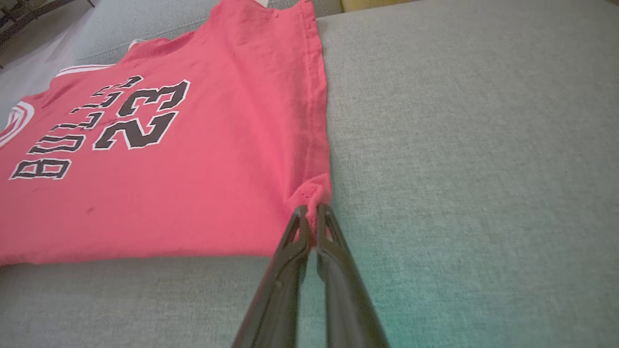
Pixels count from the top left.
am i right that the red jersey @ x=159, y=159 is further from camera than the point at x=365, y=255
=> Yes.
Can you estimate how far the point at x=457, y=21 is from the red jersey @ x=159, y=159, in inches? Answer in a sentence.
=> I get 12.0 inches.
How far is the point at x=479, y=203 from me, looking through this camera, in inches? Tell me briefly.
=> About 5.5 inches from the camera.
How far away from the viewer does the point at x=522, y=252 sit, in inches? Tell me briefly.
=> Depth: 4.9 inches.
